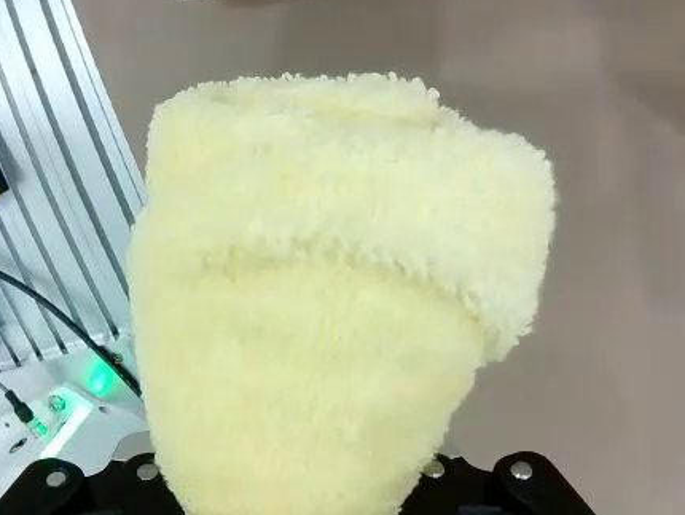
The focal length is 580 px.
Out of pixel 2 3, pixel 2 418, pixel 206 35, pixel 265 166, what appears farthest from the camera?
pixel 2 418

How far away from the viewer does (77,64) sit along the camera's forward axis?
391mm

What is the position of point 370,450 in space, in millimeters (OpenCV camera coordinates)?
(5, 31, 88)

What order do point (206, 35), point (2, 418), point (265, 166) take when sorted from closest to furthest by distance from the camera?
point (265, 166) → point (206, 35) → point (2, 418)

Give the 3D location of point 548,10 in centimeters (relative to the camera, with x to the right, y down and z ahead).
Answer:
(9.8, -11.4, 24.2)

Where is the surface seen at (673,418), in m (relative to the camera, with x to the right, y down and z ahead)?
(0.212, 0.101, 0.318)

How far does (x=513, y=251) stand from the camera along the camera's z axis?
0.279 feet

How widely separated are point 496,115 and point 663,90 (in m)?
0.09

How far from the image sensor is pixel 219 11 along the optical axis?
0.805ft

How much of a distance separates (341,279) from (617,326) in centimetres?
26.8

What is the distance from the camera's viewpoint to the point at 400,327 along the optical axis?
3.24 inches

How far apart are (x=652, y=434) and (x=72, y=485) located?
1.133ft

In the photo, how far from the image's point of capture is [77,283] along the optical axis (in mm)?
455

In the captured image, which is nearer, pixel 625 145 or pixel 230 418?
pixel 230 418

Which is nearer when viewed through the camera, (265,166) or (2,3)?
(265,166)

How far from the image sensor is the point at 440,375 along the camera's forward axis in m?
0.09

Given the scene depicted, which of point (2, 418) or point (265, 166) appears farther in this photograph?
point (2, 418)

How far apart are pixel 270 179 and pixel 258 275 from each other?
0.043 ft

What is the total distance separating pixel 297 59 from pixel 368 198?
19.5cm

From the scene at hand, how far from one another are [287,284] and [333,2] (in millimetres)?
203

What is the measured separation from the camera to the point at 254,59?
253 mm

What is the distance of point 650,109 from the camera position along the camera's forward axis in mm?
255

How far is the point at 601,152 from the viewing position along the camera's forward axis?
0.26 meters
